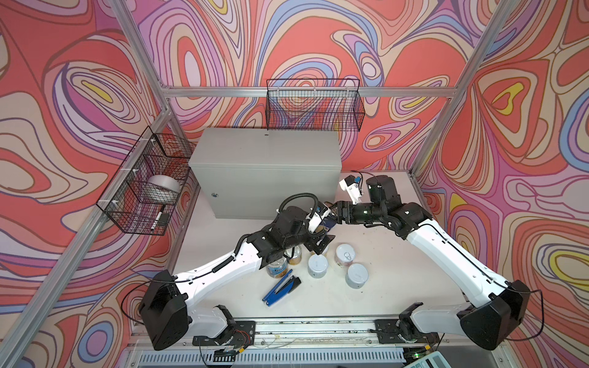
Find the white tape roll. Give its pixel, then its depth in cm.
(159, 187), 69.8 cm
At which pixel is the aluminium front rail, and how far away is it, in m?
(282, 343), 0.734 m
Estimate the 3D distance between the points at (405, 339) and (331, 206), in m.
0.492
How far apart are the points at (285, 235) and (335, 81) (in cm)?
70.4
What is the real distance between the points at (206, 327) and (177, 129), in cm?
84.0
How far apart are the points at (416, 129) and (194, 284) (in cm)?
114.8
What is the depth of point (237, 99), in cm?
97.7
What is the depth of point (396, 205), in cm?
57.9
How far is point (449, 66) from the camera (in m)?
0.876
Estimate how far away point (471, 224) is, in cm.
85.3
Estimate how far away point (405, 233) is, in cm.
53.0
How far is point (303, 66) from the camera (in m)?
0.881
